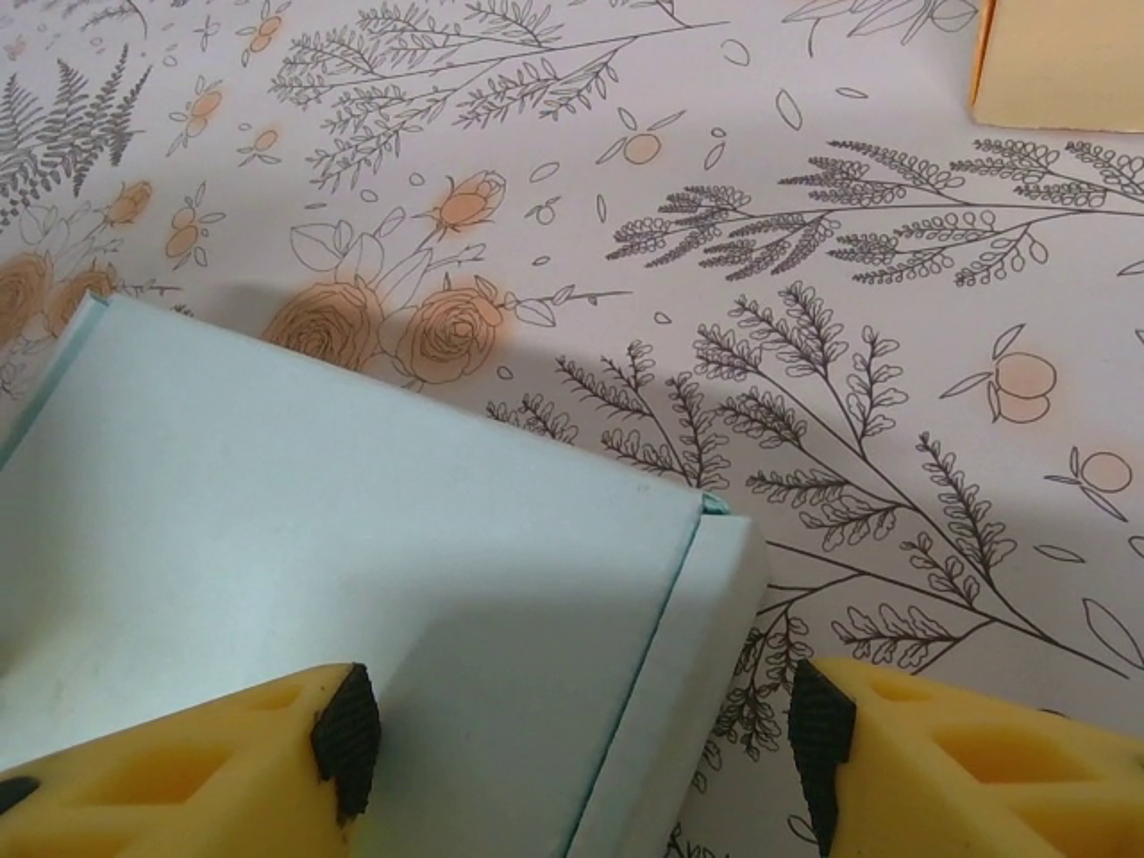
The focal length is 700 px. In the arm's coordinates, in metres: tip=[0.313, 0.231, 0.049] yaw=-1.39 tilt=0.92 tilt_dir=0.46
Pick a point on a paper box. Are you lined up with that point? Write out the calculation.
Paper box: at (236, 513)
Where the gripper would land if it went straight down: (586, 694)
Offset right in the picture ~ -0.060 m
Offset up in the picture ~ 0.030 m
Picture right, in the arm's axes = (cos(yaw), sin(yaw)) = (cos(-1.39), sin(-1.39)) = (0.180, -0.984)
Picture up, in the arm's axes = (-sin(yaw), cos(yaw)) = (0.984, 0.180)
Move = offset right * picture right + offset up * picture up = -0.060 * (0.180, -0.984) + 0.030 * (0.984, 0.180) = (0.019, 0.064) m
New position = tip + move = (0.313, 0.231) + (0.019, 0.064) = (0.332, 0.295) m
Distance to move = sqrt(0.019**2 + 0.064**2) = 0.067 m
Lined up (within 0.02 m)? 0.067 >= 0.02, so no
